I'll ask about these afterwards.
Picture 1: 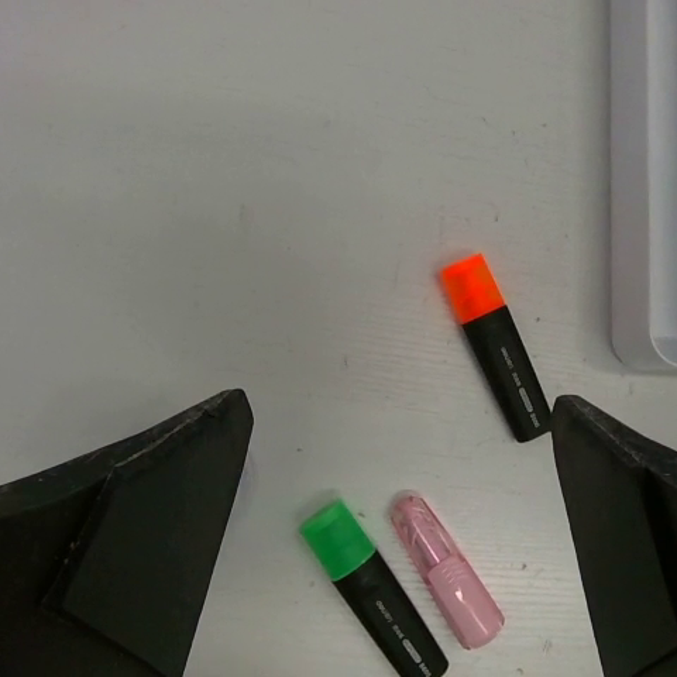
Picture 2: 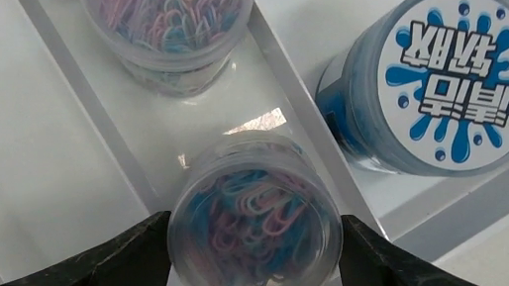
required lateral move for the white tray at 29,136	left
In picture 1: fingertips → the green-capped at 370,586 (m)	0.16
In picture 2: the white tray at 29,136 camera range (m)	0.17
